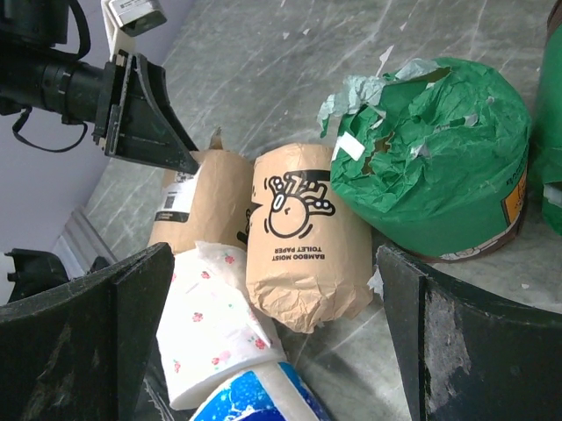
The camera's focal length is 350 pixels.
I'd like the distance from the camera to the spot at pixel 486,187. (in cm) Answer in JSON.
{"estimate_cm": 17.6}
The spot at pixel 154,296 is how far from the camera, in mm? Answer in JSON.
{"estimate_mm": 126}
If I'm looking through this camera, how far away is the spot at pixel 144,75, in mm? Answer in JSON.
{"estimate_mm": 319}
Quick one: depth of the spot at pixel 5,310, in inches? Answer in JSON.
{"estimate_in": 2.8}
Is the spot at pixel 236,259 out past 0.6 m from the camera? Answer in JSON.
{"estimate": false}
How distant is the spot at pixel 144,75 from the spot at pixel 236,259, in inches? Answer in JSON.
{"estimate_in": 7.6}
